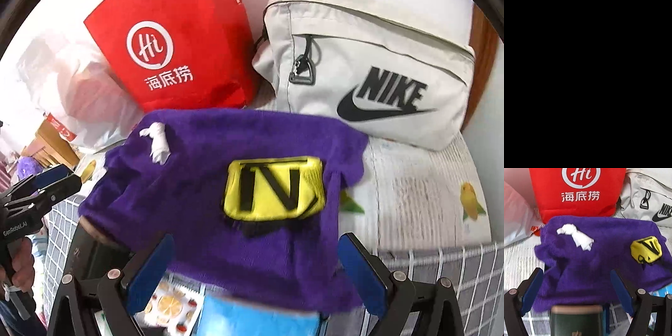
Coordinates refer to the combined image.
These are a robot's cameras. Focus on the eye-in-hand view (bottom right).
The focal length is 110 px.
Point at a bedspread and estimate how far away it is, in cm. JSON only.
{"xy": [507, 259], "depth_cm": 24.3}
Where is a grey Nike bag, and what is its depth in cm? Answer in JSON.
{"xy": [650, 204], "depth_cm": 27.9}
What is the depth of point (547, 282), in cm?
18.1
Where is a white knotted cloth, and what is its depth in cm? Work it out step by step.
Position in the image: (577, 236)
Edges: (562, 226), (591, 246)
Size in pixels = sqrt((591 - 562)^2 + (246 - 226)^2) = 35 px
True size: about 8.7 cm
Distance from the camera = focal length * true size / size in pixels = 110 * 8.7 / 35 = 27.3 cm
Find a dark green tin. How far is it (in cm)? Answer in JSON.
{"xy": [577, 325], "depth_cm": 12.2}
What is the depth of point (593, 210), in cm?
29.9
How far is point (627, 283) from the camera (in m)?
0.08
